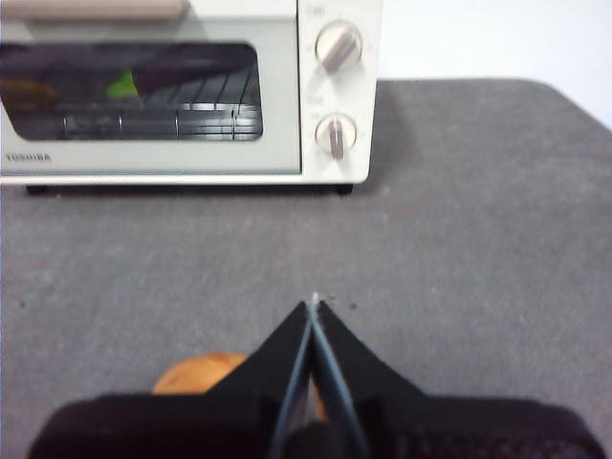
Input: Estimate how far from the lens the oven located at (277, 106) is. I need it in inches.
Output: That's 14.8 inches.
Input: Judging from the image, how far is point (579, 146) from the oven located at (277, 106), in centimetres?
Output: ~39.4 centimetres
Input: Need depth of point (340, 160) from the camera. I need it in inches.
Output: Point (340, 160) sits about 15.8 inches away.
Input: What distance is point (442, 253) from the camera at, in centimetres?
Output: I'd say 37.7 centimetres.
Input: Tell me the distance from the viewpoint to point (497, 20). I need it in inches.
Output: 26.9 inches from the camera.
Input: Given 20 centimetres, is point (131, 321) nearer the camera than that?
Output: no
